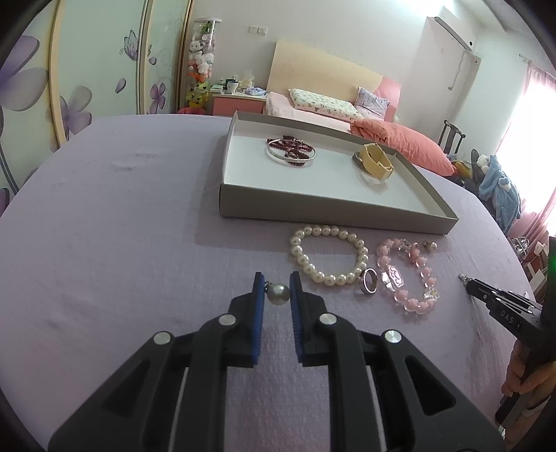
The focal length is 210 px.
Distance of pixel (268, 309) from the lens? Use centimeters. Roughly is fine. 14 centimeters
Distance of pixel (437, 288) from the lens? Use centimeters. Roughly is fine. 18 centimeters
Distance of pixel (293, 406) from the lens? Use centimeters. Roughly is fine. 9 centimeters
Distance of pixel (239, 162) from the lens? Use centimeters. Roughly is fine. 25 centimeters
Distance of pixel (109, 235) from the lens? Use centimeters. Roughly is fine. 14 centimeters
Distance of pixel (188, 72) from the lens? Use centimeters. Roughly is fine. 146 centimeters
